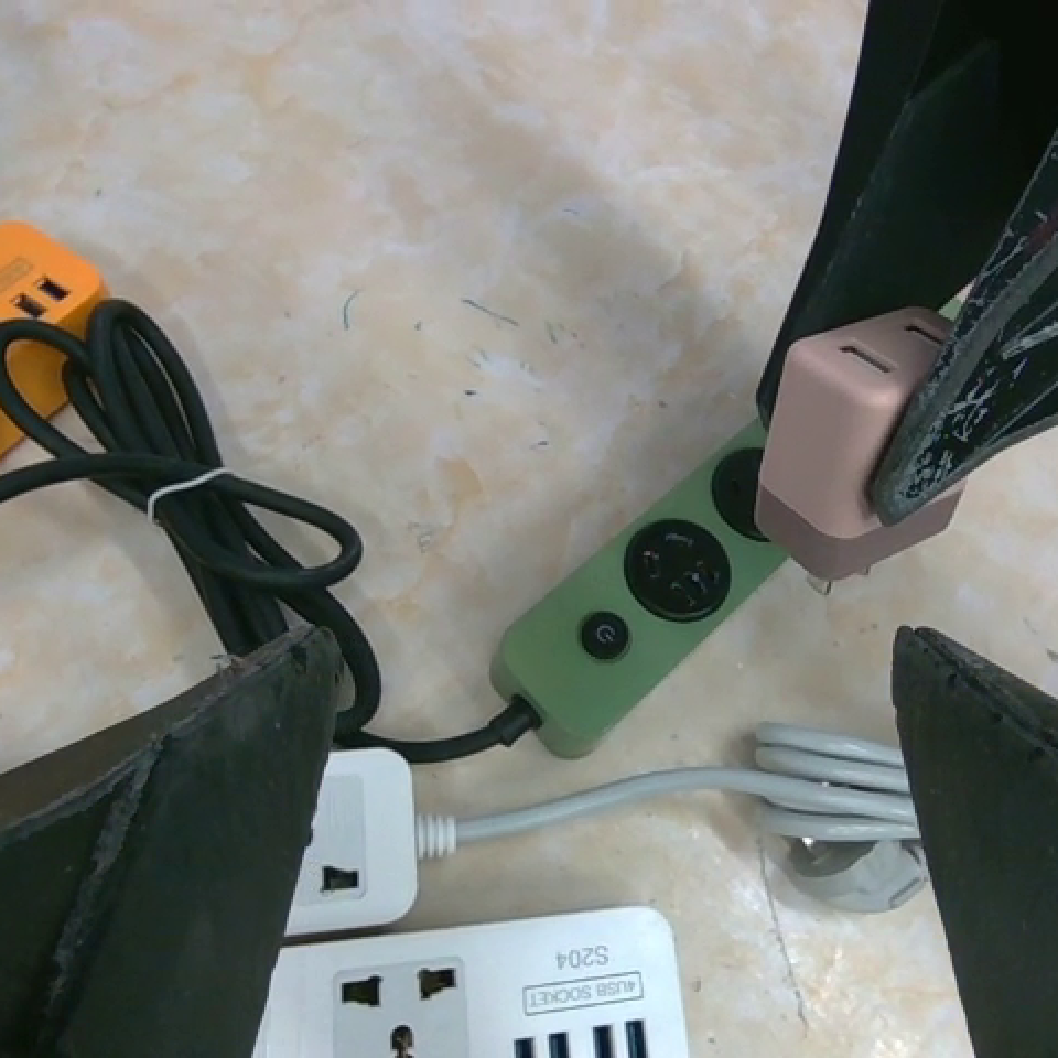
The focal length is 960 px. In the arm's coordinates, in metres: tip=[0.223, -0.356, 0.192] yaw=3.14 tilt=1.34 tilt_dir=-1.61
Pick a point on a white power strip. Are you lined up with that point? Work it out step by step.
White power strip: pixel (554, 986)
Going straight down, the gripper lands at: (520, 827)
Error right in the picture ≈ 0.010 m
Error up in the picture ≈ -0.044 m
Picture right, in the arm's axes = (cos(yaw), sin(yaw)) = (cos(3.14), sin(3.14)) = (-1.000, 0.002)
Picture up, in the arm's axes = (-sin(yaw), cos(yaw)) = (-0.002, -1.000)
Move = error right × picture right + error up × picture up = 0.010 × (-1.000, 0.002) + (-0.044) × (-0.002, -1.000) = (-0.010, 0.044) m
Target = tip + move = (0.223, -0.356) + (-0.010, 0.044) = (0.213, -0.312) m
Length of the move = √((-0.010)² + 0.044²) = 0.045 m
Lined up (within 0.02 m)? 0.045 ≥ 0.02, so no
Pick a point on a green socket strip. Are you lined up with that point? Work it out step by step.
Green socket strip: pixel (633, 611)
Going straight down, the gripper lands at: (520, 827)
Error right in the picture ≈ 0.033 m
Error up in the picture ≈ 0.067 m
Picture right, in the arm's axes = (cos(yaw), sin(yaw)) = (cos(3.14), sin(3.14)) = (-1.000, 0.002)
Picture up, in the arm's axes = (-sin(yaw), cos(yaw)) = (-0.002, -1.000)
Move = error right × picture right + error up × picture up = 0.033 × (-1.000, 0.002) + 0.067 × (-0.002, -1.000) = (-0.033, -0.067) m
Target = tip + move = (0.223, -0.356) + (-0.033, -0.067) = (0.190, -0.423) m
Length of the move = √((-0.033)² + (-0.067)²) = 0.075 m
Lined up (within 0.02 m)? 0.075 ≥ 0.02, so no
